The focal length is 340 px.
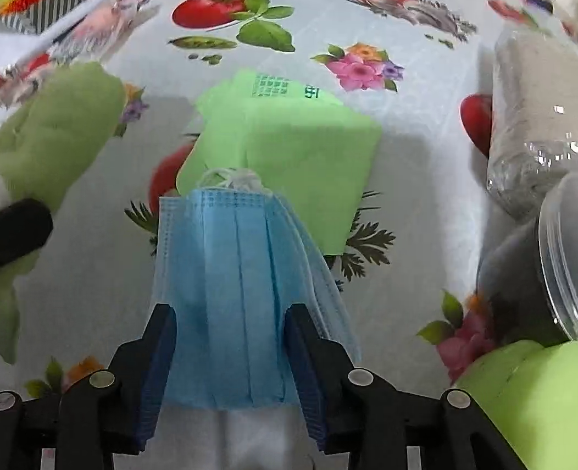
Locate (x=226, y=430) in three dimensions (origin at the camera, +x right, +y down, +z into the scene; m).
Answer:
(-0.021, 0.077, 0.116)

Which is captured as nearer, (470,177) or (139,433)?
(139,433)

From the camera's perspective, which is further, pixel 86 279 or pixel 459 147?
pixel 459 147

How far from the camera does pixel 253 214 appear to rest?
12.5 centimetres

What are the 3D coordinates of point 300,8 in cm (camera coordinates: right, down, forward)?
(1.8, -18.5, 23.4)

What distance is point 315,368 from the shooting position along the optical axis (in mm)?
84

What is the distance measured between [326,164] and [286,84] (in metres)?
0.06

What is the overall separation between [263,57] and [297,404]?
20.2 cm

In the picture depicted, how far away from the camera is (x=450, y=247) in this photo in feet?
0.49

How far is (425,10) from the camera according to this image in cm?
24.6

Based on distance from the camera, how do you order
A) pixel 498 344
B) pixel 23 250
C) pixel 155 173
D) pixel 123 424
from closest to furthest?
pixel 123 424 < pixel 23 250 < pixel 498 344 < pixel 155 173

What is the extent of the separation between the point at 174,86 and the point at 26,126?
115mm

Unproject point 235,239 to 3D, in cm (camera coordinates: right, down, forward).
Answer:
(-1.9, 0.2, 12.0)

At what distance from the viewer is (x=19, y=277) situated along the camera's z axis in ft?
0.45

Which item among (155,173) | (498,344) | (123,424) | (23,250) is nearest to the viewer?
(123,424)

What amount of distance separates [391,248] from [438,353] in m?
0.05

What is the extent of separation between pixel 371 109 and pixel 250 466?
0.19m

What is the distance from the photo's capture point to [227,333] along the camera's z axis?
0.11 metres

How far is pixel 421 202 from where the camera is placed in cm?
15.9

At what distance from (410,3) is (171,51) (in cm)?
22.4

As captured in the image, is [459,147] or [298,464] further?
[459,147]

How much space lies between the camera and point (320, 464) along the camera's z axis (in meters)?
0.11

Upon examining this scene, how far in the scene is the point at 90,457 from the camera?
46 mm
